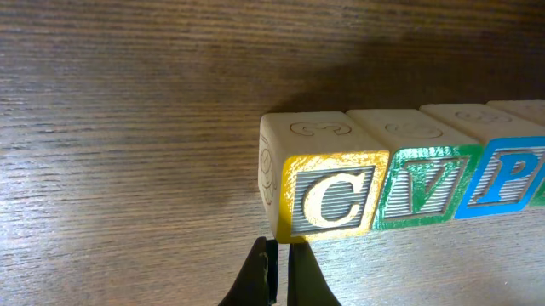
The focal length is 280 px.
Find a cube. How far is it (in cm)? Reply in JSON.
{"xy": [322, 158], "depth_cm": 6.9}
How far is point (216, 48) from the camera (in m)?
0.080
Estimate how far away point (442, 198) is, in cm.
8.5
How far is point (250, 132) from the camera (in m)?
0.095
